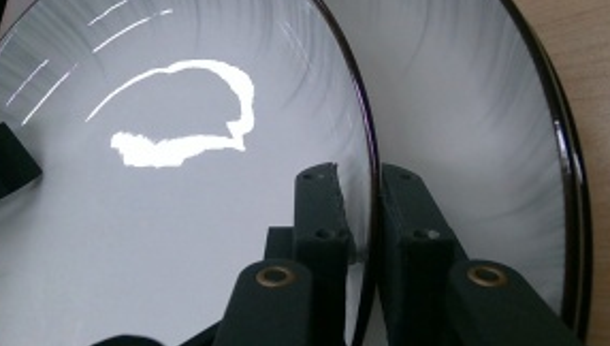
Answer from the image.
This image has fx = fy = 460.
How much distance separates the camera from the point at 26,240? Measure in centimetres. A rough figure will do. 19 centimetres.
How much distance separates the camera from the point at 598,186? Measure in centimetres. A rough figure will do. 10 centimetres.
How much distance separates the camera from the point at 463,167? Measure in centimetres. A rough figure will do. 11 centimetres.
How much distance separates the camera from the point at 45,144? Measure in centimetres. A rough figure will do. 18 centimetres.
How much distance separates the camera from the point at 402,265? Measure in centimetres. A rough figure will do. 7 centimetres.
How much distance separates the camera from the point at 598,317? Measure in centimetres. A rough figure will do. 9 centimetres.
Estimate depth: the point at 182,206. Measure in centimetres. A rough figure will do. 16 centimetres.
